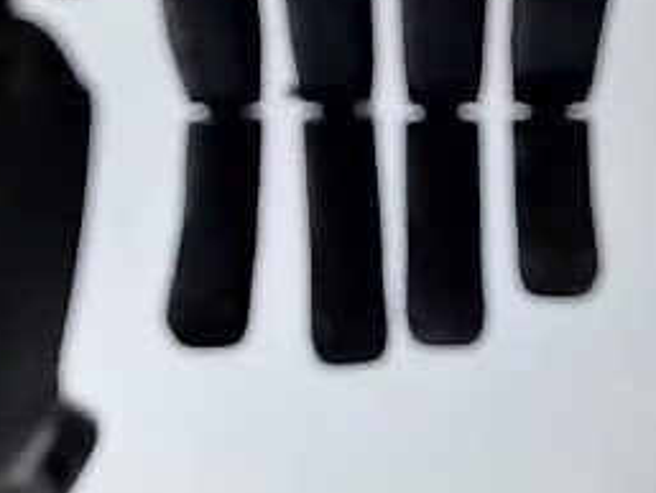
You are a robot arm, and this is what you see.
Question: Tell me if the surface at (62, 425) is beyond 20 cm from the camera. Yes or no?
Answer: No.

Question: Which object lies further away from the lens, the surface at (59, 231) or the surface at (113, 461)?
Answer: The surface at (113, 461).

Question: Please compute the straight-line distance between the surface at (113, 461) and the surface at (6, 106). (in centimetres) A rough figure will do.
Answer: 55 cm.

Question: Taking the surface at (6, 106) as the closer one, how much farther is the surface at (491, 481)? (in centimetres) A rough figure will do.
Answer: 46 cm.

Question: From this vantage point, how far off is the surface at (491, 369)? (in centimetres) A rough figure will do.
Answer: 50 cm.

